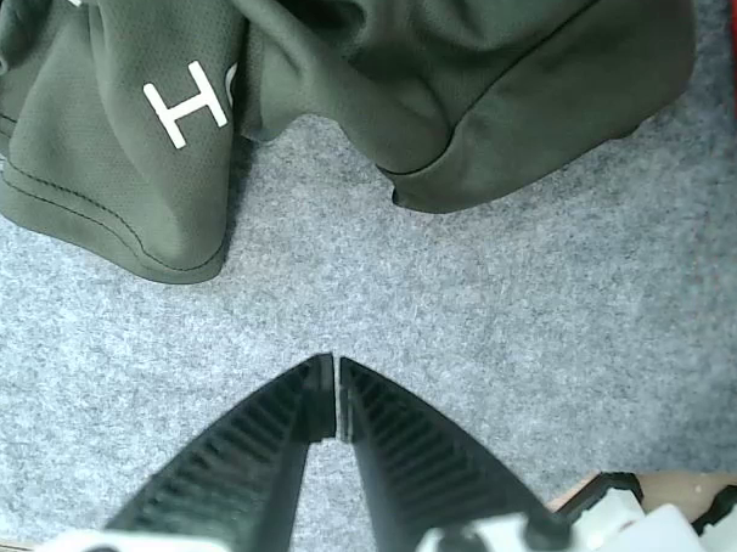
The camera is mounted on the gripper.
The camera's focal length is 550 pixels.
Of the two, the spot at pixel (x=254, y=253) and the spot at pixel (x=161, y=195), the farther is the spot at pixel (x=254, y=253).
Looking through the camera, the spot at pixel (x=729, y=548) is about 9.3 inches away.
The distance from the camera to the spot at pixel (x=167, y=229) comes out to 7.0 inches.
